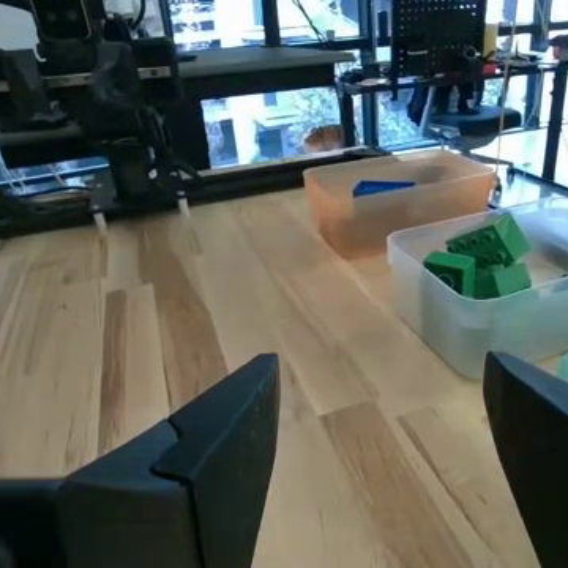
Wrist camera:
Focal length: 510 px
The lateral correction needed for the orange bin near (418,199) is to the right.
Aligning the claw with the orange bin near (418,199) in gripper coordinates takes 7.0 cm to the right and 4.5 cm down.
